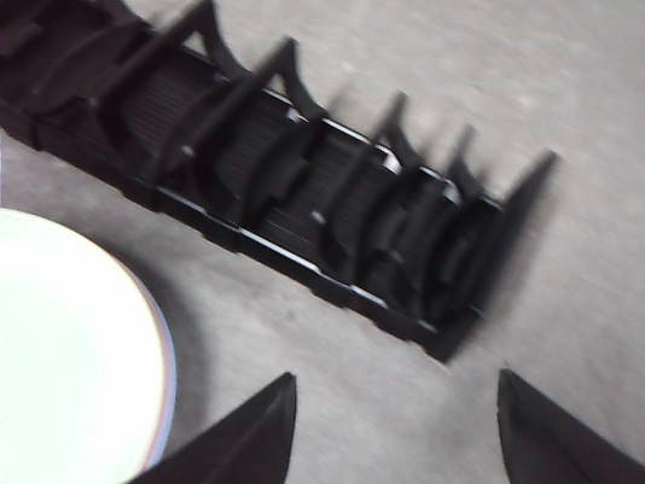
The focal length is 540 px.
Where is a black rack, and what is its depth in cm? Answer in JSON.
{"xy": [393, 239], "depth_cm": 34.7}
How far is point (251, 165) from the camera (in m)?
0.359
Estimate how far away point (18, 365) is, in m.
0.288
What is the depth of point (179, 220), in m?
0.343
